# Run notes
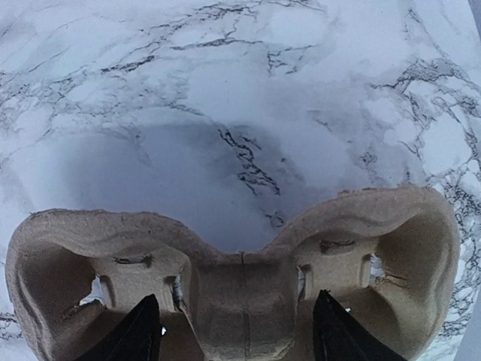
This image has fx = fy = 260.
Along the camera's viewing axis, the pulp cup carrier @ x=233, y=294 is 7 cm out.
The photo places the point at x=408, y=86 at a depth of 13 cm.
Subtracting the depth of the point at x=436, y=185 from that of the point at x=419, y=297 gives -5 cm.
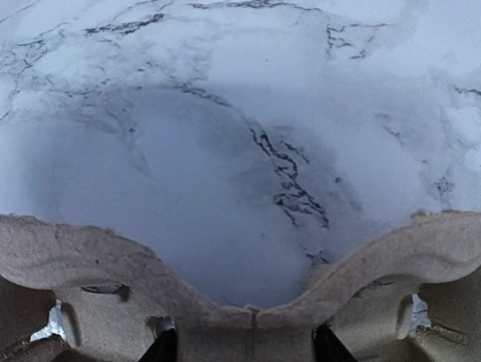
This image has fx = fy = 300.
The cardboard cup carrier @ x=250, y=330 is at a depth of 6 cm.
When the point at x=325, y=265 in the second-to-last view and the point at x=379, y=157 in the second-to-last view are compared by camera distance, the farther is the point at x=379, y=157 in the second-to-last view.
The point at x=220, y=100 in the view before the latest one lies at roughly 12 cm from the camera.
